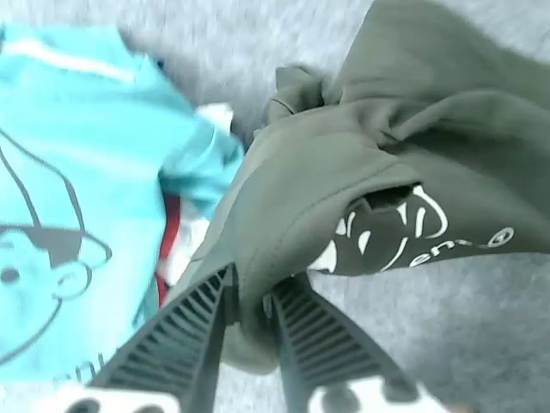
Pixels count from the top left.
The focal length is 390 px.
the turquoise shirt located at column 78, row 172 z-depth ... 19 cm.
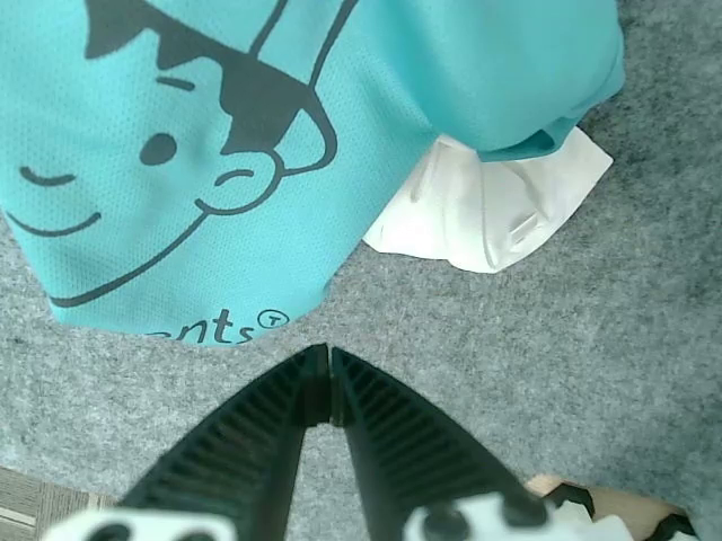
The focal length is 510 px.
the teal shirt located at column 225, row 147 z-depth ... 14 cm.
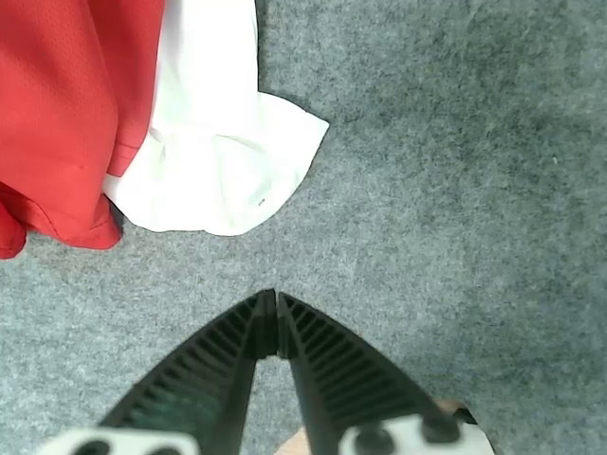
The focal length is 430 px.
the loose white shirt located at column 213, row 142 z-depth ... 20 cm.
